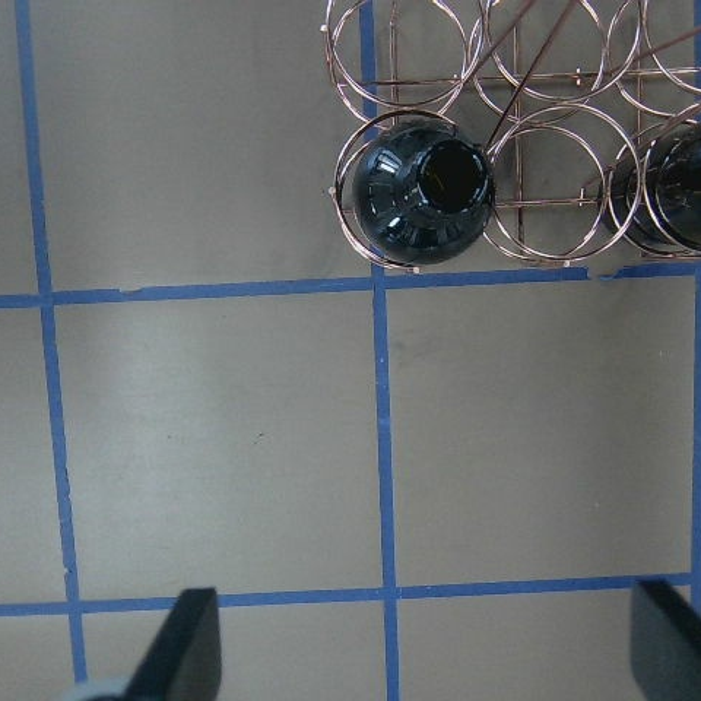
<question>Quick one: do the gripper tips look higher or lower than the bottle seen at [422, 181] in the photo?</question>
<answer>lower</answer>
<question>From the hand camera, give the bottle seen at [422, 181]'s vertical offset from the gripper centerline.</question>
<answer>up 11.0 cm</answer>
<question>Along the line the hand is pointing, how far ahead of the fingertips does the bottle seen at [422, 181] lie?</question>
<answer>approx. 8.7 cm</answer>
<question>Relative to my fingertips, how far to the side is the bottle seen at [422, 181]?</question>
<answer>right 0.6 cm</answer>
